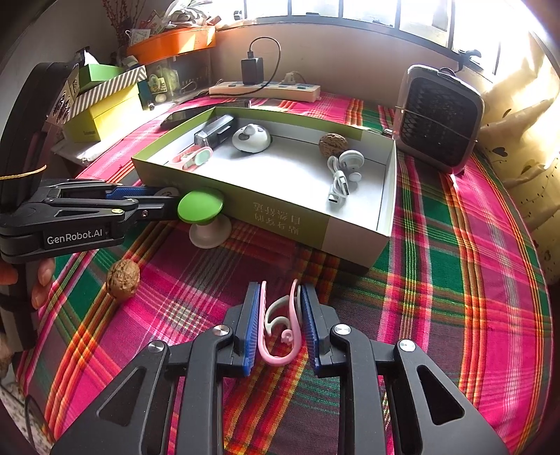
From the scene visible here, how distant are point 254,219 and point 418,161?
23.7 cm

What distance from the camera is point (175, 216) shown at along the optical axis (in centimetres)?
15.2

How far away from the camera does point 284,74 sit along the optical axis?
47.1 centimetres

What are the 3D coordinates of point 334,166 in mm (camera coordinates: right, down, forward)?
(53, -65, 194)

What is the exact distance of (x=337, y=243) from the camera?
13.3 cm

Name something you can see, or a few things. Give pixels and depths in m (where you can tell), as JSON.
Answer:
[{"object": "pink clip", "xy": [280, 329]}, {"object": "power strip", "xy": [266, 89], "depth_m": 0.377}, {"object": "small grey fan", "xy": [438, 119], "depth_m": 0.178}, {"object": "loose walnut", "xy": [123, 279], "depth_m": 0.108}]

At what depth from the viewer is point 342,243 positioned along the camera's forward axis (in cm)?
13.1

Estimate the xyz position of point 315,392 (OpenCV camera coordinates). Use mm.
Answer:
(19, 83, 91)

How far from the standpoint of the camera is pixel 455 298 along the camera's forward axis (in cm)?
11.8

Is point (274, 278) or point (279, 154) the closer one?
point (274, 278)

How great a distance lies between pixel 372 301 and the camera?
0.123 m

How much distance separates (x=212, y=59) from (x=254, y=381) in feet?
2.489

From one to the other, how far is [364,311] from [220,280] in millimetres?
93

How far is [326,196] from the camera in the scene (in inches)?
7.13

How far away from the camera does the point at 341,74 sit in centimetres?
41.1

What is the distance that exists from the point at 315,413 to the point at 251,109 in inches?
11.75

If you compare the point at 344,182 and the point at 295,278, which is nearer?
the point at 295,278

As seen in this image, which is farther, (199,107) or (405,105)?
(199,107)
